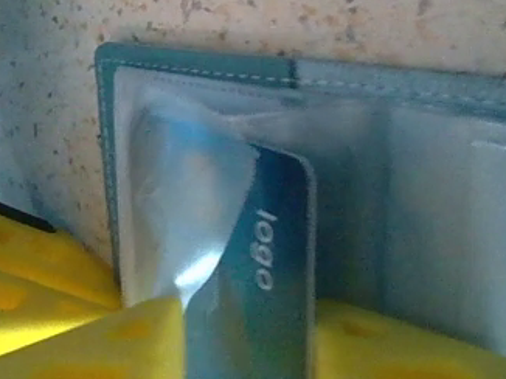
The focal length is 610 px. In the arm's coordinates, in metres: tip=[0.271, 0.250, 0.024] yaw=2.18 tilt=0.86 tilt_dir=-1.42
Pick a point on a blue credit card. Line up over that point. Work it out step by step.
Blue credit card: pixel (250, 317)
Where the gripper would land: (249, 324)
Gap right in the image ≈ 0.000 m
Gap up in the image ≈ 0.001 m
Image right, in the arm's axes = (cos(yaw), sin(yaw)) = (cos(2.18), sin(2.18)) = (-0.572, 0.820)
Image up, in the arm's axes = (-sin(yaw), cos(yaw)) = (-0.820, -0.572)
Move = gap right × image right + gap up × image up = 0.000 × (-0.572, 0.820) + 0.001 × (-0.820, -0.572) = (-0.001, -0.001) m
Target = tip + move = (0.271, 0.250) + (-0.001, -0.001) = (0.270, 0.249) m
Distance to move = √((-0.001)² + (-0.001)²) = 0.001 m
Lined up already (within 0.02 m)? 0.001 < 0.02, so yes
